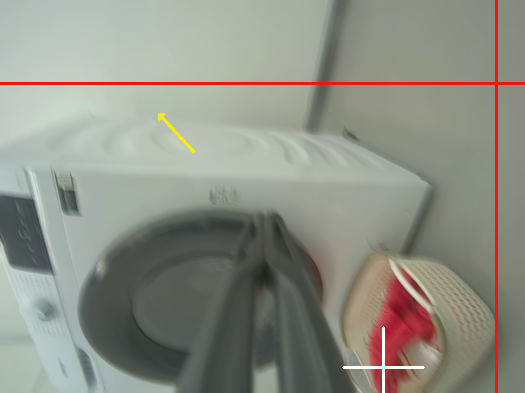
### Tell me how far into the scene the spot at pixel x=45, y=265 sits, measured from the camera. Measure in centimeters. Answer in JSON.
{"estimate_cm": 39.7}

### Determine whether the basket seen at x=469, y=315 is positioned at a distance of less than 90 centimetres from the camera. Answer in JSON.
{"estimate": true}

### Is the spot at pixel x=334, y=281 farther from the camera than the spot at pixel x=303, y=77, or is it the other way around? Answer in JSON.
{"estimate": "spot at pixel x=303, y=77"}

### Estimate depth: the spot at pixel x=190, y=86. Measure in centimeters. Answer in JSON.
{"estimate_cm": 87.9}

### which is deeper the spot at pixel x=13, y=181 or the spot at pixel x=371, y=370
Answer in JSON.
{"estimate": "spot at pixel x=371, y=370"}

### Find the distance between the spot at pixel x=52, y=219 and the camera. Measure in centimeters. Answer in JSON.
{"estimate_cm": 36.5}

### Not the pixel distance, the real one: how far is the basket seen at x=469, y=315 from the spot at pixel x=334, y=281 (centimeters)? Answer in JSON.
{"estimate_cm": 23.8}

